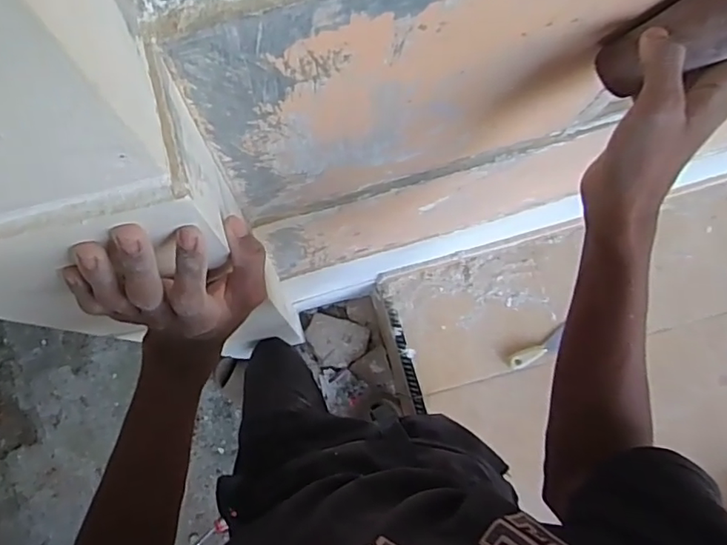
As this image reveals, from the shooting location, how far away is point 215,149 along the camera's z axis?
37.6cm

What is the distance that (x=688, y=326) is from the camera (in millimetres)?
1320

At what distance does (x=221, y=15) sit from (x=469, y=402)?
3.631ft

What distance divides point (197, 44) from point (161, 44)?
0.056 ft

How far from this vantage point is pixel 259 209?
526mm

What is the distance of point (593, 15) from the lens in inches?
14.32

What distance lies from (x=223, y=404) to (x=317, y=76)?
4.153ft

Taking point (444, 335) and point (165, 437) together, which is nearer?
point (165, 437)

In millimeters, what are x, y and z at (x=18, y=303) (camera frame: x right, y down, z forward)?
(-237, 21, 367)

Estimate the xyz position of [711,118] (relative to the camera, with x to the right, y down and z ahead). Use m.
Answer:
(0.209, -0.092, 0.376)

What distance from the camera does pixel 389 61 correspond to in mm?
337

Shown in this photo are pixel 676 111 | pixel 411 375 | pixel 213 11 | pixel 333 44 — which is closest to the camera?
pixel 213 11

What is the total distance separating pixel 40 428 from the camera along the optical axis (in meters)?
1.416

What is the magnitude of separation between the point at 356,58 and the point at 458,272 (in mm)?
995

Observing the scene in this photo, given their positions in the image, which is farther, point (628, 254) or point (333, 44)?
point (628, 254)

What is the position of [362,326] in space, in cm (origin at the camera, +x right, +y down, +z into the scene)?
(-0.7, 14.2, 148.2)

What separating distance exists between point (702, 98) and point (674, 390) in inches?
47.17

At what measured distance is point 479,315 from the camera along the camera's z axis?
128.3cm

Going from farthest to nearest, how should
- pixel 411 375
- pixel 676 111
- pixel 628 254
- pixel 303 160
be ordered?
1. pixel 411 375
2. pixel 303 160
3. pixel 628 254
4. pixel 676 111

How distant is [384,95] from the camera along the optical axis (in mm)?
380

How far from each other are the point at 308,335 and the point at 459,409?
464 mm

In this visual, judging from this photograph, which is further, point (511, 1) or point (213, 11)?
point (511, 1)

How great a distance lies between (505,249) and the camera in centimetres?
130.3
